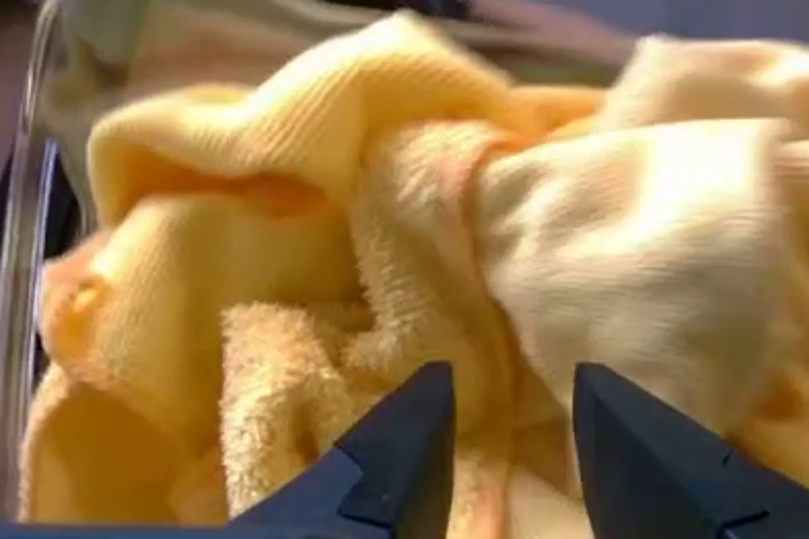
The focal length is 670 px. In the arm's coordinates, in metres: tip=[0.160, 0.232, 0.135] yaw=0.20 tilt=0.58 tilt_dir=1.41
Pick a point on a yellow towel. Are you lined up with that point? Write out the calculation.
Yellow towel: at (381, 214)
Going straight down, the gripper lands at: (457, 402)
Error right in the image ≈ -0.019 m
Error up in the image ≈ 0.043 m
Image right, in the arm's axes = (cos(yaw), sin(yaw)) = (cos(0.20), sin(0.20)) = (0.980, 0.199)
Image up, in the arm's axes = (-sin(yaw), cos(yaw)) = (-0.199, 0.980)
Move = error right × image right + error up × image up = -0.019 × (0.980, 0.199) + 0.043 × (-0.199, 0.980) = (-0.027, 0.038) m
New position = tip + move = (0.160, 0.232) + (-0.027, 0.038) = (0.133, 0.270) m
Distance to move = √((-0.027)² + 0.038²) = 0.047 m
Lined up (within 0.02 m)? 0.047 ≥ 0.02, so no
